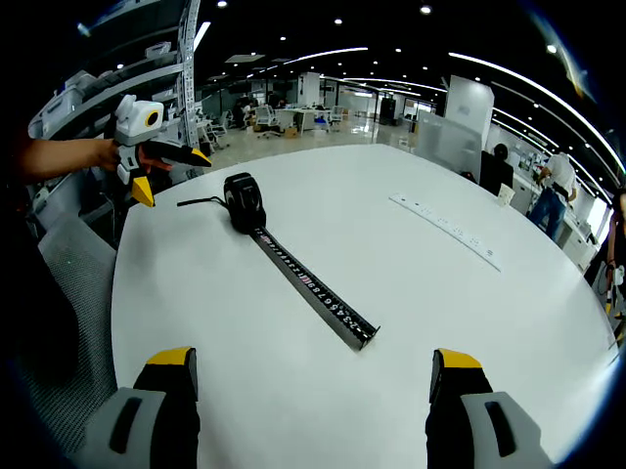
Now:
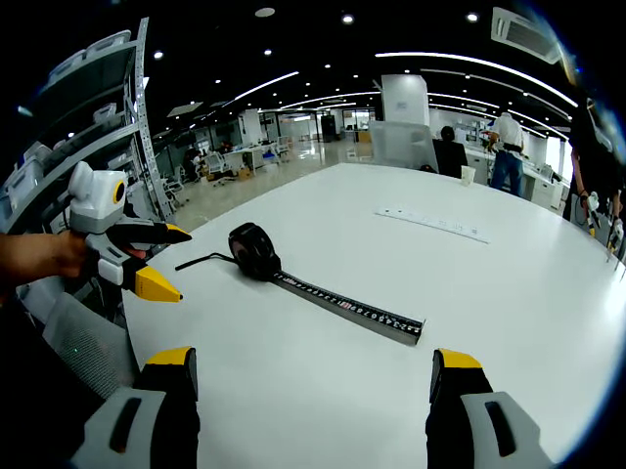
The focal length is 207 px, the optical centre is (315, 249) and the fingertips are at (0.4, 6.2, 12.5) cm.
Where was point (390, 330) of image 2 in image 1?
[338, 324]
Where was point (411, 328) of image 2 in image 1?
[361, 330]
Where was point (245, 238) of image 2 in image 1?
[236, 186]
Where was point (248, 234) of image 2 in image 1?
[240, 182]
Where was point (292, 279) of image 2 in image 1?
[269, 238]
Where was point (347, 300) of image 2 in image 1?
[310, 275]
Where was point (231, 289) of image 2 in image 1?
[214, 233]
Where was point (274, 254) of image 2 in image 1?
[261, 209]
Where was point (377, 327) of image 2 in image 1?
[326, 315]
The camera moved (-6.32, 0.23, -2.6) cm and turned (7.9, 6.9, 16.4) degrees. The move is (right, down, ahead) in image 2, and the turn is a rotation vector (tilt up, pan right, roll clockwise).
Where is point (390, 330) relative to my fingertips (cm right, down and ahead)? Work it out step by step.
Match in image 1: (338, 324)
Lens distortion: too large to triangulate
Depth: about 21.6 cm
Right of the camera: about 8.7 cm
Down from the camera: about 9.4 cm
From the fingertips = (right, down, depth) - fingertips = (8.7, 9.4, 21.6) - (0.4, 6.2, 12.5) = (8.3, 3.2, 9.1) cm
Between the fingers? no
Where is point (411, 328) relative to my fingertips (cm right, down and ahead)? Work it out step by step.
Match in image 1: (361, 330)
Lens distortion: too large to triangulate
Depth: about 20.5 cm
Right of the camera: about 11.0 cm
Down from the camera: about 9.0 cm
From the fingertips = (right, down, depth) - fingertips = (11.0, 9.0, 20.5) - (0.4, 6.2, 12.5) = (10.6, 2.8, 8.0) cm
Between the fingers? no
